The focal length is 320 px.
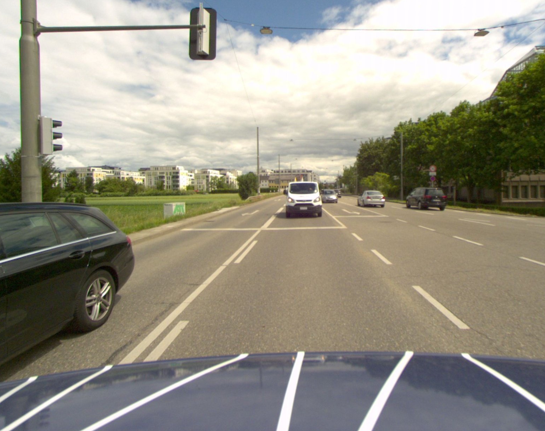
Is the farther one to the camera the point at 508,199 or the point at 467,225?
the point at 508,199

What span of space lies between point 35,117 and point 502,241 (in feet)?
42.4

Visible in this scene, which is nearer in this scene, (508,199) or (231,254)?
(231,254)

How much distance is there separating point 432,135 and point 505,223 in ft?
93.7

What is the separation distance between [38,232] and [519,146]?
30971mm

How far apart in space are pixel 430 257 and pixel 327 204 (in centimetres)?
2412

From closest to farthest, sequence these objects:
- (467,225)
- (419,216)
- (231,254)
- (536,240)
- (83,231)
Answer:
(83,231) < (231,254) < (536,240) < (467,225) < (419,216)

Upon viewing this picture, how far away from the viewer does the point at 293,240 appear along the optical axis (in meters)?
10.4

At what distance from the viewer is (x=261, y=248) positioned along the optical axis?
929cm

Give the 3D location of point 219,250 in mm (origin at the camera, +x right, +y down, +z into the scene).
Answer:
(-1415, 948, 9308)

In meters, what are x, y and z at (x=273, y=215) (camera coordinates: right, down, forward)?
(0.21, -0.05, 20.14)

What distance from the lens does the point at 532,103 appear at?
23.7 meters

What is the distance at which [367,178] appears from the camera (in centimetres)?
7399

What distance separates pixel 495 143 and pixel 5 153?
127 feet

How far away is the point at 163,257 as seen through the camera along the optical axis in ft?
27.9

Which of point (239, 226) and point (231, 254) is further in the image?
point (239, 226)

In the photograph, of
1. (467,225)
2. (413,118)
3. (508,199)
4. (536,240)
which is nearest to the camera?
(536,240)

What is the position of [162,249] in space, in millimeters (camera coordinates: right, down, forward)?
(-3076, 949, 9646)

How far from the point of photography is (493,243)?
875cm

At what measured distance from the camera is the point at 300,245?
950 centimetres

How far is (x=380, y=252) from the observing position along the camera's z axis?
8063 millimetres

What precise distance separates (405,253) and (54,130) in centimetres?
888

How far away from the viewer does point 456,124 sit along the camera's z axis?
1325 inches
